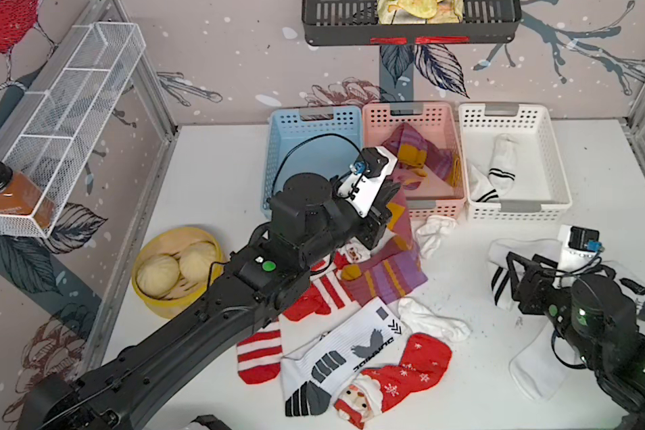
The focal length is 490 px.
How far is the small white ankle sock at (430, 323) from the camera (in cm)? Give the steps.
Edges: (397, 309), (464, 337)
Real size ≈ 12.7 cm
Apparent size = sqrt((464 - 397)^2 + (337 - 309)^2) = 73 px
Distance = focal length * real size / apparent size = 490 * 12.7 / 73 = 85.2 cm
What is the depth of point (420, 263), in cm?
96.2
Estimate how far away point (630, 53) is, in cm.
115.6
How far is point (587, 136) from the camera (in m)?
1.216
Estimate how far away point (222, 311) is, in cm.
51.0
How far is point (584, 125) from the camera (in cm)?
121.3
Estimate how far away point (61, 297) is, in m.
0.875
